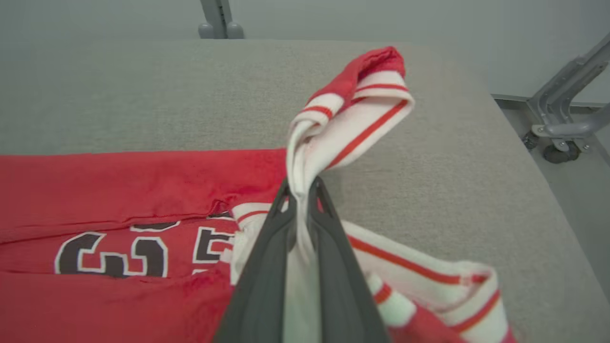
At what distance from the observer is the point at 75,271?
0.488ft

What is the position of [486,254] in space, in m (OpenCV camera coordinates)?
(0.149, 0.069, 0.186)

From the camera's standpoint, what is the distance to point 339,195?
0.200 m

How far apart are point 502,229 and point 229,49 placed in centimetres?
36.2

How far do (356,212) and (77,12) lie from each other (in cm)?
77.1

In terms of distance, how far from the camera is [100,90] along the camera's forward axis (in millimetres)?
253

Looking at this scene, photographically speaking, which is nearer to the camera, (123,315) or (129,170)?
(123,315)

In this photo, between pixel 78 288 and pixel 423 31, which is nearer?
pixel 78 288

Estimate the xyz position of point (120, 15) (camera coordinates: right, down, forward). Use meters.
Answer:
(-0.429, -0.362, 0.524)

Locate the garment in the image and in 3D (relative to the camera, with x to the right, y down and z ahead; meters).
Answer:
[119, 190], at (-0.144, 0.017, 0.179)

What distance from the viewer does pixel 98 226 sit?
0.542ft

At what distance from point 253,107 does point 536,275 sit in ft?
0.962

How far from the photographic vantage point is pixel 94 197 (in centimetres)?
17.5

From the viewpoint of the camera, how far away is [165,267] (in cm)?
15.6

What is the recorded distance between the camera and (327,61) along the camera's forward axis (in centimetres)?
30.4

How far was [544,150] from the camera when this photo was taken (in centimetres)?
67.5

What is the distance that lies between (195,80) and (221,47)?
78mm

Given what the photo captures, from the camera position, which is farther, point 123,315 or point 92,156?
point 92,156
